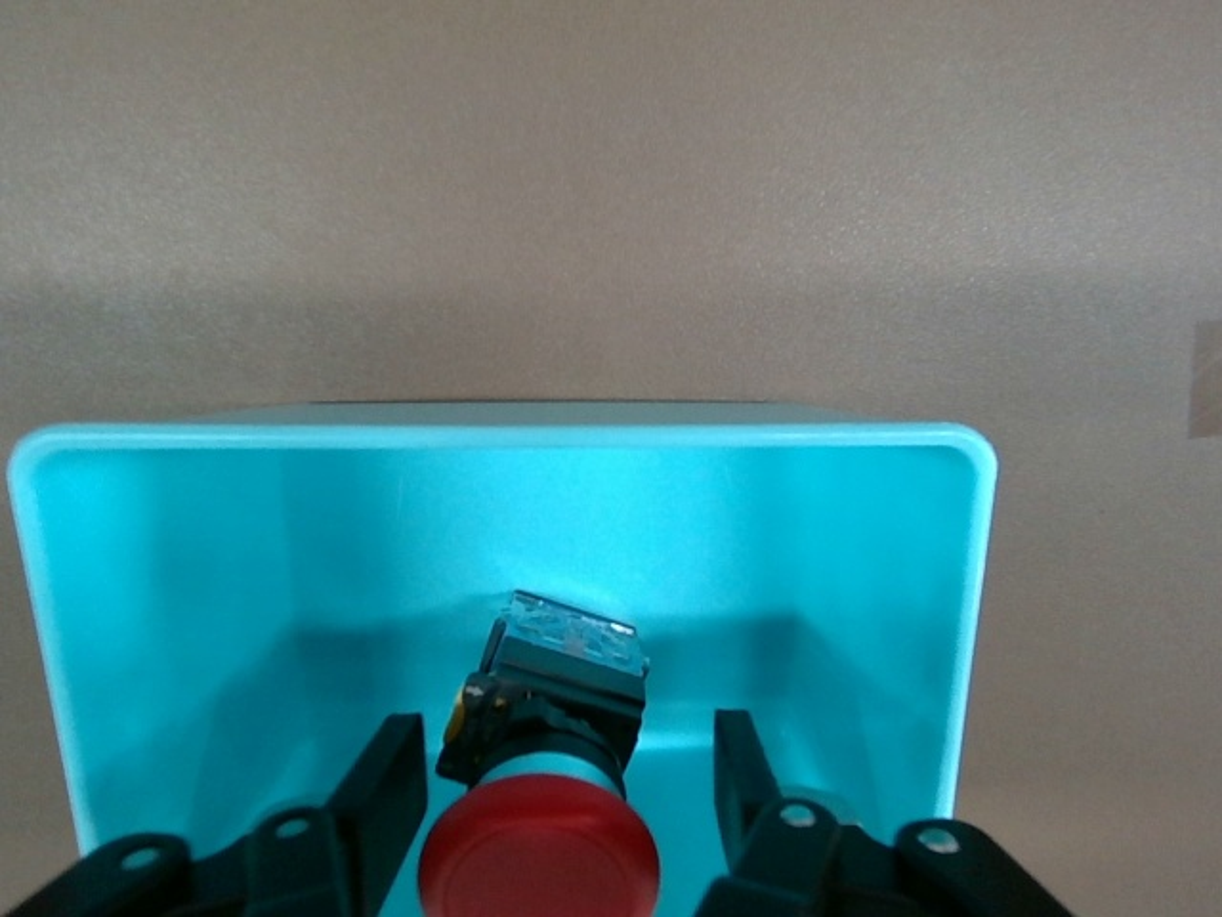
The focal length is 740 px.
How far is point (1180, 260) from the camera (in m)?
0.176
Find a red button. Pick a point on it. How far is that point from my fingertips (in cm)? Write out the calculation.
Where the fingertips would meet: pixel (570, 746), depth ~ 16.4 cm
Red button: pixel (541, 845), depth ~ 10.8 cm
Forward = object depth - fingertip depth = 10.8 - 16.4 = -5.6 cm
Right of the fingertips ~ -0.1 cm
Down from the fingertips ~ -0.7 cm
Straight-line distance = sqrt(forward**2 + right**2 + down**2) = sqrt((-5.6)**2 + (-0.1)**2 + (-0.7)**2) = 5.6 cm
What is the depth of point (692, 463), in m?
0.180
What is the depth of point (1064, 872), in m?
0.213
